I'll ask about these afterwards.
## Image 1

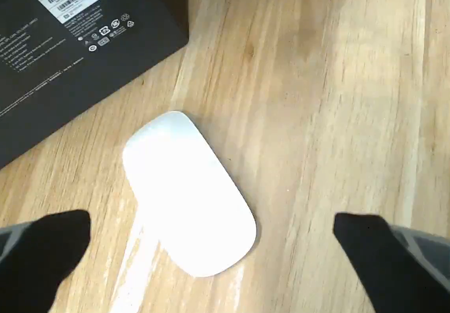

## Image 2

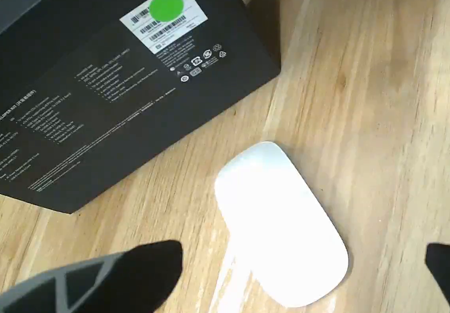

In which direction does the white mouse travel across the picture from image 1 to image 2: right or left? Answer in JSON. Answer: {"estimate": "right"}
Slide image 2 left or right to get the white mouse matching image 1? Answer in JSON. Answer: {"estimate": "left"}
